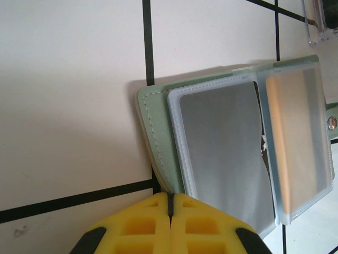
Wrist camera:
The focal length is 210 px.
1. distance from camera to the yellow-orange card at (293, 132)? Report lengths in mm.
About 134 mm.
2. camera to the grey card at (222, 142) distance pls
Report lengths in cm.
About 10.6 cm.
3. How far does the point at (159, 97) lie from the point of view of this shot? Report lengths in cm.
About 9.1 cm.
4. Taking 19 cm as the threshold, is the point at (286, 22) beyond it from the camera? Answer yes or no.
No.
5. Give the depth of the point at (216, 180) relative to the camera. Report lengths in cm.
About 10.4 cm.
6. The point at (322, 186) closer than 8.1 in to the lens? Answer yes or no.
Yes.
